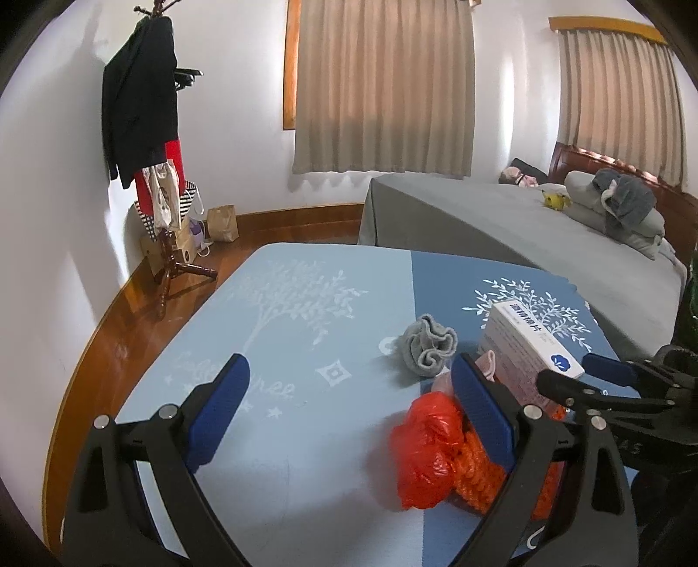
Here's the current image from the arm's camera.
Tell me the distance between the balled grey sock at (430, 347) and the white box at (530, 345).
1: 8.4 centimeters
2: 39.1 centimeters
3: 18.1 centimeters
4: 3.9 centimeters
Answer: 1
The crumpled red plastic bag at (425, 449) to the blue tablecloth at (306, 480), how far?
1: 6.0 centimeters
2: 8.7 centimeters
Answer: 2
Okay, the crumpled red plastic bag at (425, 449) versus the balled grey sock at (430, 347): which one's closer to the camera?
1: the crumpled red plastic bag
2: the balled grey sock
Answer: 1
Kindly provide the distance between pixel (268, 239) and pixel (545, 343).
1: 104.0 centimeters
2: 55.4 centimeters
3: 195.2 centimeters
Answer: 3
Please tell me the depth of the white box at (530, 345) as seen from the camera.
1: 35.5 centimeters
2: 17.0 centimeters
Answer: 2
